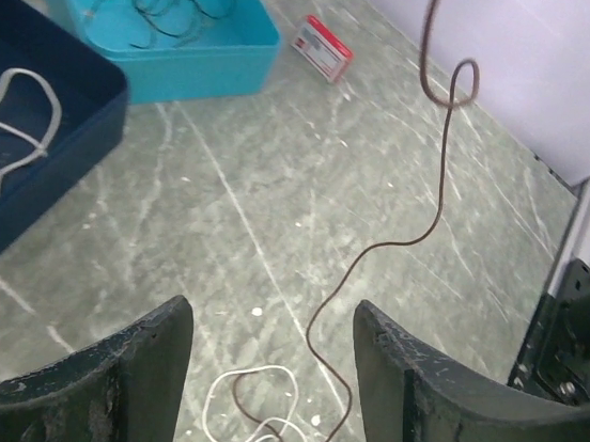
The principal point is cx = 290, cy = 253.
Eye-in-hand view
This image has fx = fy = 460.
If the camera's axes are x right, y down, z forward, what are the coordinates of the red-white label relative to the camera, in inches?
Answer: (1.3, -9.3, 20.4)
